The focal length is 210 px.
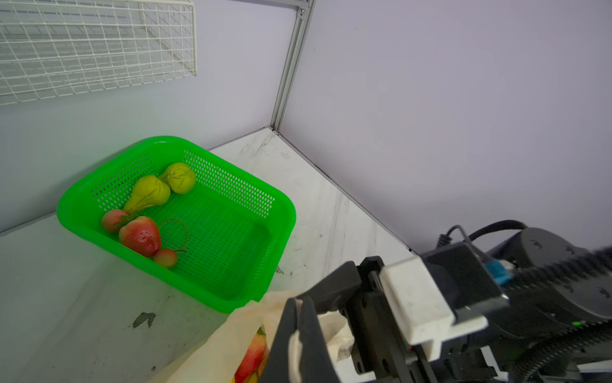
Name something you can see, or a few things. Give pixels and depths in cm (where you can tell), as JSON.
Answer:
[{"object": "bright green mesh plastic basket", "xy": [291, 212]}, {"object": "large red strawberry", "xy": [140, 235], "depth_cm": 40.2}]

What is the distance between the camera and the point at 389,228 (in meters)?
0.76

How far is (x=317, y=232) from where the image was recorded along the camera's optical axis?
60.4cm

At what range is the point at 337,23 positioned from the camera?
590 millimetres

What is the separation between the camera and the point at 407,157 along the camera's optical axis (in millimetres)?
628

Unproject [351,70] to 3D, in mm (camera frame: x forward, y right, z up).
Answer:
(620, 146, 318)

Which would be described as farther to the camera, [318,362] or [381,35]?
[381,35]

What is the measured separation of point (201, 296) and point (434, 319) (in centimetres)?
33.8

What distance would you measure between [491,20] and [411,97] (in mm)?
186

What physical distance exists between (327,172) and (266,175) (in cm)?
25.7

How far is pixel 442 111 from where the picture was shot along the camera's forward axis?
21.06 inches

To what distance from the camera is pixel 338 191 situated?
0.74 m

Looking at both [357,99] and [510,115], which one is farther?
[357,99]

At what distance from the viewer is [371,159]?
2.277 ft

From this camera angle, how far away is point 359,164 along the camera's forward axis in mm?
729

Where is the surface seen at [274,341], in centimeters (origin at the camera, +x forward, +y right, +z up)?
(7.0, -0.8, -4.6)

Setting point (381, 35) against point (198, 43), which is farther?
point (381, 35)

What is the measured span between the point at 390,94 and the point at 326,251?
17.09 inches
